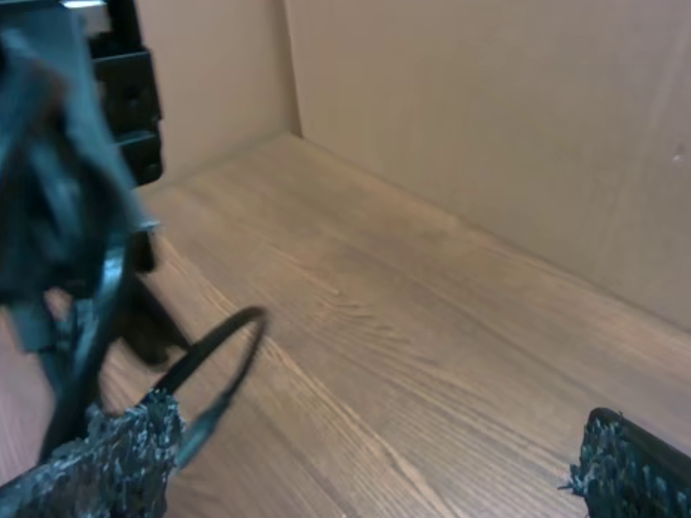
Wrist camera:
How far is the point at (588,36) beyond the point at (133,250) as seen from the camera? 411 mm
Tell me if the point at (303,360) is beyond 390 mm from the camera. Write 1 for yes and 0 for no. 1
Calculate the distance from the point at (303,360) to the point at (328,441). 118 mm
